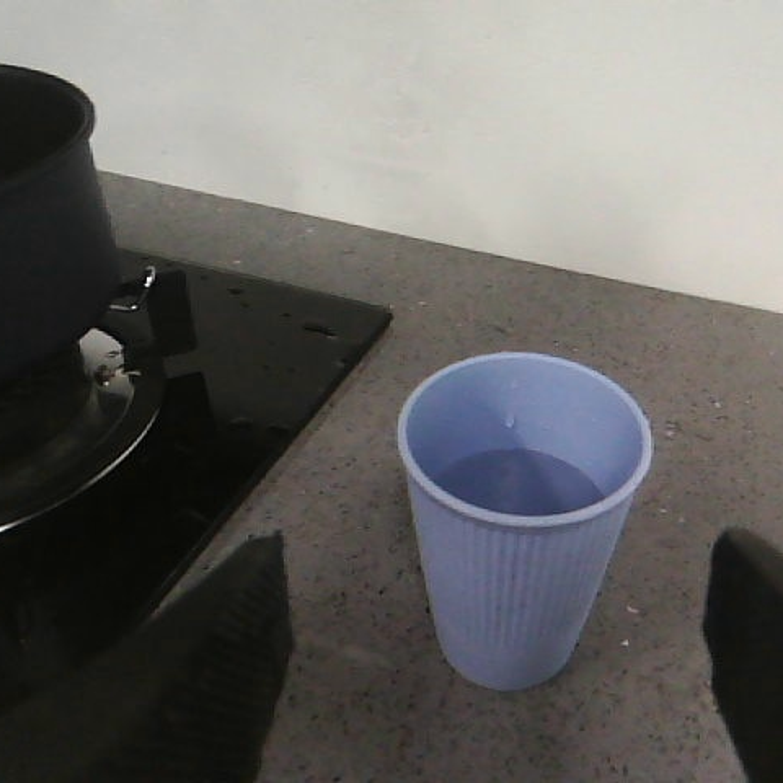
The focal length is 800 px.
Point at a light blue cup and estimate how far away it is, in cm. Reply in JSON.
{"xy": [517, 542], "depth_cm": 23.3}
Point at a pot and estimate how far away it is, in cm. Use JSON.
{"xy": [49, 276], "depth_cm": 32.8}
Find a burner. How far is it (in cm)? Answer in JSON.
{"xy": [56, 431], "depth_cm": 37.6}
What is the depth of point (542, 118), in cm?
49.7
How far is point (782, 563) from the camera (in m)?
0.10
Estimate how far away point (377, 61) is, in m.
0.51
